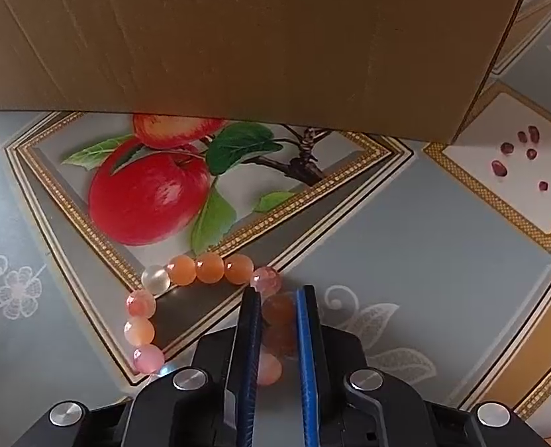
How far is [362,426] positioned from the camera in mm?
70

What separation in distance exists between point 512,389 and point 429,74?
108mm

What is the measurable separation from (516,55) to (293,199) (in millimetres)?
149

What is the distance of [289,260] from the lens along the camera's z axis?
13.7cm

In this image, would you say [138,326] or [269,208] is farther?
[269,208]

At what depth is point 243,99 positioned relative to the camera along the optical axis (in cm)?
15.0

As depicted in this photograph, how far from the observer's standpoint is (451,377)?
4.50 inches

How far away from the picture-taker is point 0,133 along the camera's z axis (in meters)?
0.17

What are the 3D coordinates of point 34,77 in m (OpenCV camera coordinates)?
(-0.108, -0.064, 0.150)

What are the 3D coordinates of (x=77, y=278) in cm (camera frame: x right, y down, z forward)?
(-7.3, 2.1, 13.7)

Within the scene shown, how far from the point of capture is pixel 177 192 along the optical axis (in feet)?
0.49

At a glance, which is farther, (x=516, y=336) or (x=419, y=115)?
(x=419, y=115)

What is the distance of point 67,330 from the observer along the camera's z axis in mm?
128

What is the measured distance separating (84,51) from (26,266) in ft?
0.28

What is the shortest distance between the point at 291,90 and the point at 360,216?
52 millimetres

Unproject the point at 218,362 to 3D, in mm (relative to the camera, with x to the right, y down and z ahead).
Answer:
(-13, 31, 87)

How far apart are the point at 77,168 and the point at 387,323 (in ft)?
0.45

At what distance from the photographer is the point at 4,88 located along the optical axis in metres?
0.16

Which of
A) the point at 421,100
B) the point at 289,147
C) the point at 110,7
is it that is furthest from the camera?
the point at 289,147

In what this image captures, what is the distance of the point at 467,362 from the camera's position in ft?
0.38

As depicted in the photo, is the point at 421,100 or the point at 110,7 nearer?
the point at 110,7

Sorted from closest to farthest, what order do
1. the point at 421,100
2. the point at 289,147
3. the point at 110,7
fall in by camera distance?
the point at 110,7 < the point at 421,100 < the point at 289,147

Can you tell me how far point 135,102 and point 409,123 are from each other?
0.11 meters
